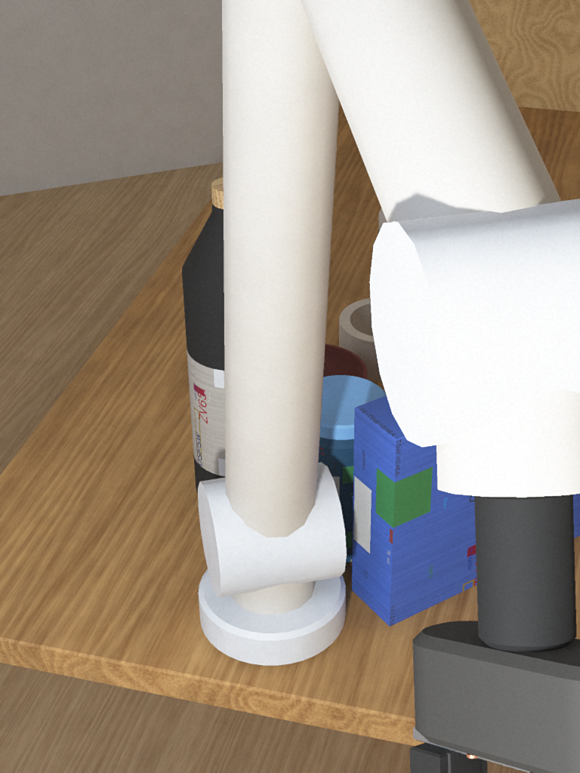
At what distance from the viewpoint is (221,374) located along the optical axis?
1.18 metres

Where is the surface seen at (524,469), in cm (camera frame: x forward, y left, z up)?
(53.2, -9.2, -3.3)

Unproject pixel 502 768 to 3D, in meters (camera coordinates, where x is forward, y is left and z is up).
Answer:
(2.078, -0.324, -0.583)

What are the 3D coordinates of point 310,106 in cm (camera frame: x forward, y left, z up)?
(79.7, -1.2, 16.4)

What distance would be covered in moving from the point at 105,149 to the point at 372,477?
2942mm

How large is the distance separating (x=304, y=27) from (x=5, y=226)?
9.895 ft

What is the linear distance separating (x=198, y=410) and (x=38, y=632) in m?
0.24

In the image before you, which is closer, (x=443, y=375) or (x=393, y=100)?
(x=443, y=375)

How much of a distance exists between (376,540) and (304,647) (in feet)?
0.34

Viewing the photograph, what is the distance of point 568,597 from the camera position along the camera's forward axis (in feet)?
1.82

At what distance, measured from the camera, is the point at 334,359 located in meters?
1.43

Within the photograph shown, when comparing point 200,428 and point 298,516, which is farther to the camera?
point 200,428

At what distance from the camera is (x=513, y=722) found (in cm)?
54.8

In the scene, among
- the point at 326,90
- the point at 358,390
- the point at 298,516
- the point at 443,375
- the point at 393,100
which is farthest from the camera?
the point at 358,390

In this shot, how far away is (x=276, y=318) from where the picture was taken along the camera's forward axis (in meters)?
0.90

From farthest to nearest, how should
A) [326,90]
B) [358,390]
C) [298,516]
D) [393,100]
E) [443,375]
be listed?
[358,390]
[298,516]
[326,90]
[393,100]
[443,375]

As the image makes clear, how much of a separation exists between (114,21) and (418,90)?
3.27m

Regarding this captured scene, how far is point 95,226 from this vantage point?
366.2 centimetres

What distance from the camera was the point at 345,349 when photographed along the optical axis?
4.667ft

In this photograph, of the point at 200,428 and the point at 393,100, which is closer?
the point at 393,100

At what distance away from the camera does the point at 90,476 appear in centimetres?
131.4

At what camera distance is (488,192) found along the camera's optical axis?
549 millimetres

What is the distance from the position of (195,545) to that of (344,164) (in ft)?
2.79
